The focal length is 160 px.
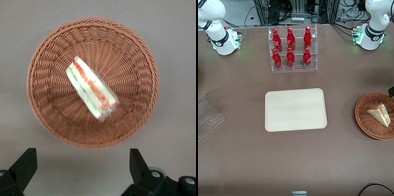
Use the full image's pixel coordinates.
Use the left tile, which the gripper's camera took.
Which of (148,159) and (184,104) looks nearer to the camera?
(184,104)

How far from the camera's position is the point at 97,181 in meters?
0.468

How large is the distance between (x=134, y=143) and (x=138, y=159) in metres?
0.336

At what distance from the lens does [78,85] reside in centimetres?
32.4

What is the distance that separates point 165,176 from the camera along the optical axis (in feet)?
0.337

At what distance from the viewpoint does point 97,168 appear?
459 millimetres

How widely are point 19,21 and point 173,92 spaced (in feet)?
1.367

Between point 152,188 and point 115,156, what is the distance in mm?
381

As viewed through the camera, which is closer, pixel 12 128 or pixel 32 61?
pixel 32 61

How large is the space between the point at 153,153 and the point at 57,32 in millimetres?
400

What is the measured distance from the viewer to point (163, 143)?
44.6 centimetres

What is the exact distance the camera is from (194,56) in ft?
1.296

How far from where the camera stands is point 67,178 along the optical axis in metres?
0.464

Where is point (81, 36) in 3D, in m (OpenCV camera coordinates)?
(-0.037, -0.138, 0.353)

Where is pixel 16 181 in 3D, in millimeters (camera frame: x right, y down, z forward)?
(-58, 59, 110)

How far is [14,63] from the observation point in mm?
390
